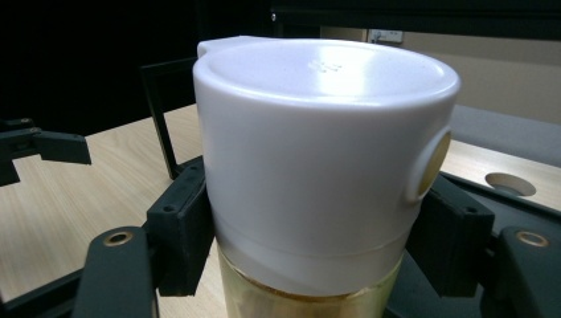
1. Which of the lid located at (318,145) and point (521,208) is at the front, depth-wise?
the lid located at (318,145)
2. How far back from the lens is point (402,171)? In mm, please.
48mm
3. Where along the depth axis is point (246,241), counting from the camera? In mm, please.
58mm
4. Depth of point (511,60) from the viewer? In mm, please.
1243mm
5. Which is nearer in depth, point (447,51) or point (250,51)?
point (250,51)
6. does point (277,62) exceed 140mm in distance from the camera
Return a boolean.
false
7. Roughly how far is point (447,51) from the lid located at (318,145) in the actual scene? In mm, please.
1662mm
